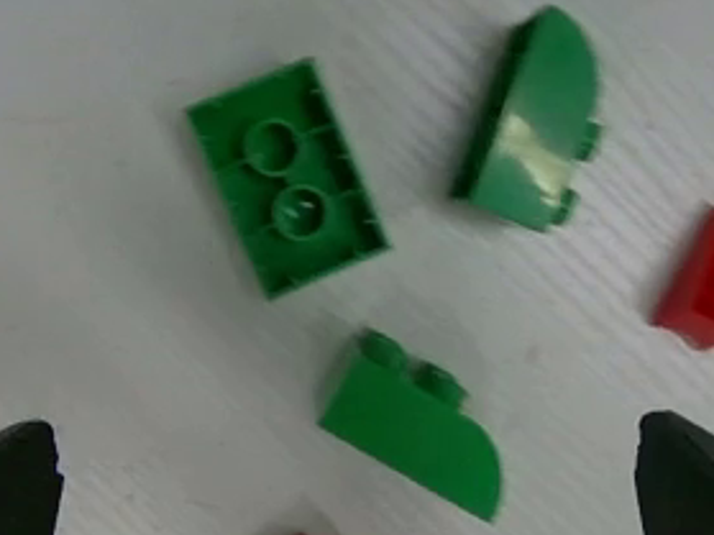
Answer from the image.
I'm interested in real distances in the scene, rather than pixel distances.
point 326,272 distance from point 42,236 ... 73 mm.
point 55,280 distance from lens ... 252 mm.
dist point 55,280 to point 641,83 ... 155 mm.
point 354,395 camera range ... 228 mm.
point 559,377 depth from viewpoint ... 262 mm.
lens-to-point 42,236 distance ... 251 mm.
